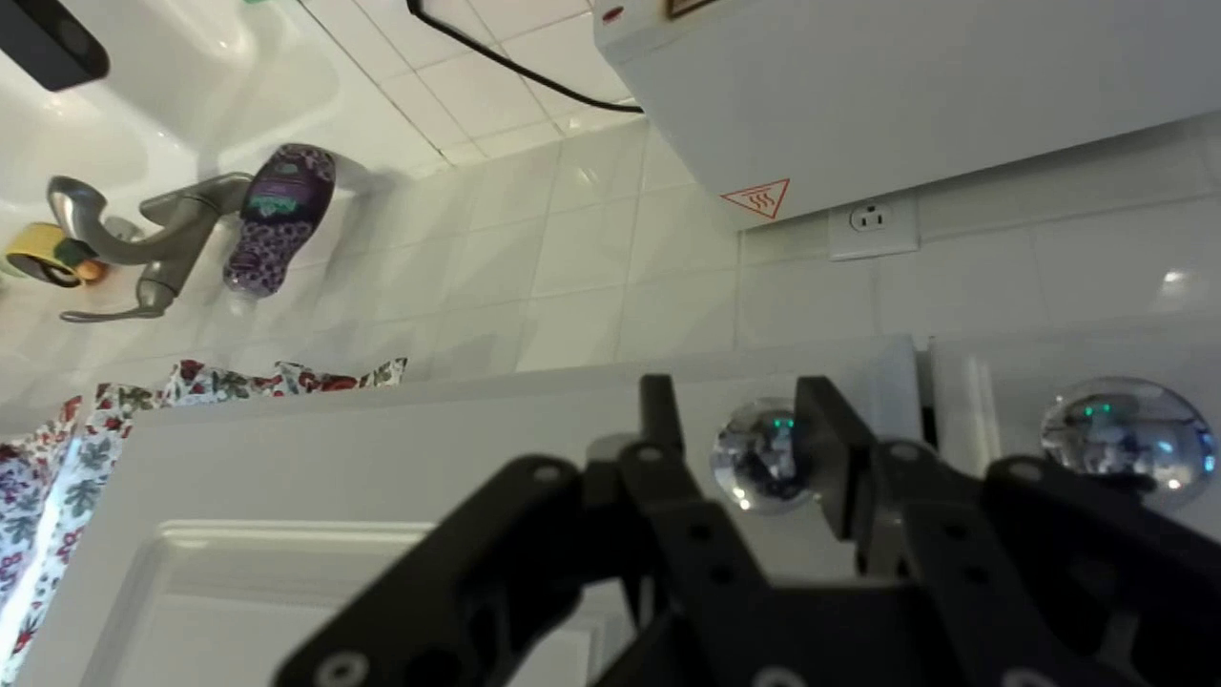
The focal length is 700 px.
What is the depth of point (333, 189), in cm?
99.1
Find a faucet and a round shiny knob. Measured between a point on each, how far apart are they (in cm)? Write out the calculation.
Faucet: pixel (188, 208), depth ≈ 103.5 cm
Round shiny knob: pixel (760, 475), depth ≈ 18.8 cm
Offset across the image ≈ 70.9 cm
Depth offset = 103.5 − 18.8 = 84.7 cm
Straight-line distance = √(offset across the image² + depth offset²) = √(70.9² + 84.7²) = 110.5 cm
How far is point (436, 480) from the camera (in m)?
0.248
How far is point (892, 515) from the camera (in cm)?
10.6
